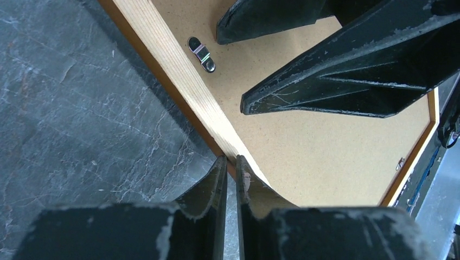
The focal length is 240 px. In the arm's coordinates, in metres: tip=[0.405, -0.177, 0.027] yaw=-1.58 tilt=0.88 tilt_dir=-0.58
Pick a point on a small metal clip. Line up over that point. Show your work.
Small metal clip: pixel (198, 49)
Spot straight below the gripper: (216, 153)
Offset right in the picture: about -0.017 m
Offset up in the picture: about 0.067 m
Picture right, in the arm's axes = (cos(yaw), sin(yaw)) = (cos(-1.58), sin(-1.58)) = (-0.009, -1.000)
Picture up, in the arm's axes = (-sin(yaw), cos(yaw)) = (1.000, -0.009)
Move = offset right * picture right + offset up * picture up = -0.017 * (-0.009, -1.000) + 0.067 * (1.000, -0.009) = (0.067, 0.016) m
New position = tip + move = (0.405, -0.177) + (0.067, 0.016) = (0.472, -0.161) m
Length of the move = sqrt(0.067^2 + 0.016^2) = 0.069 m
Lined up before moving (within 0.02 m)? 0.069 >= 0.02, so no
